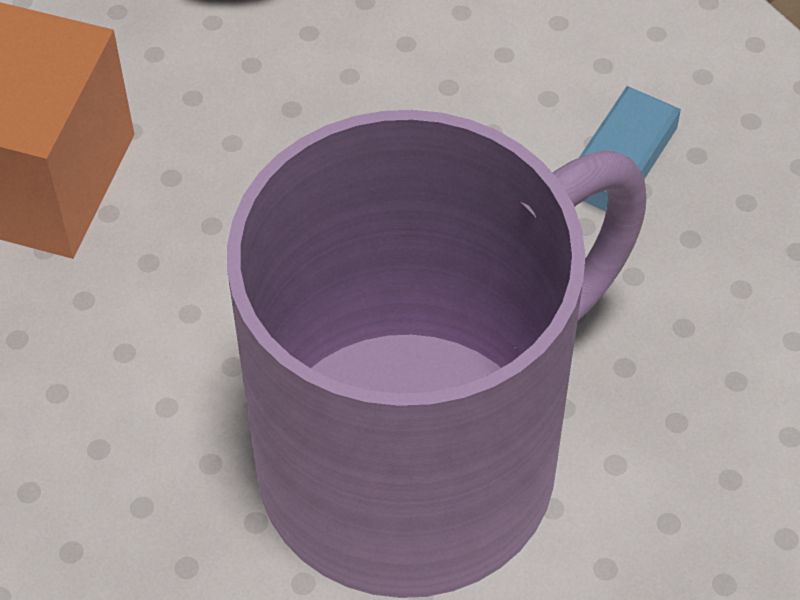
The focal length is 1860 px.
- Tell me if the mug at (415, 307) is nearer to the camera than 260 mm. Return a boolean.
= false
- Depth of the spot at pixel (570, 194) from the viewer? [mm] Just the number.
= 447
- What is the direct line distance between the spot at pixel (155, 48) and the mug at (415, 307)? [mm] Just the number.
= 137
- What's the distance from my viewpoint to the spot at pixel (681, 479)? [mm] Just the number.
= 501
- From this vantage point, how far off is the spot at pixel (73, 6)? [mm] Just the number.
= 594
